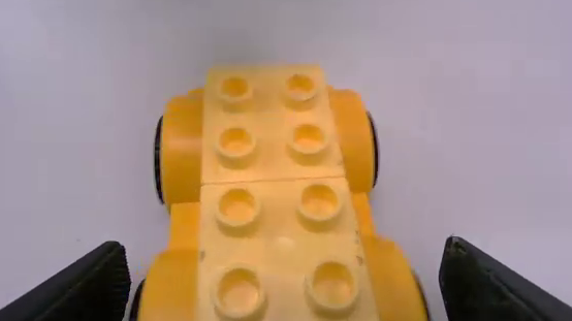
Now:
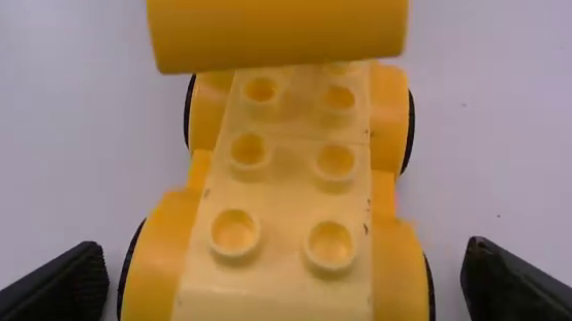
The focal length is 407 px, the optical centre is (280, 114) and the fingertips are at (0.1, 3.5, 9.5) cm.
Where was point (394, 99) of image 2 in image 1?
[356, 124]
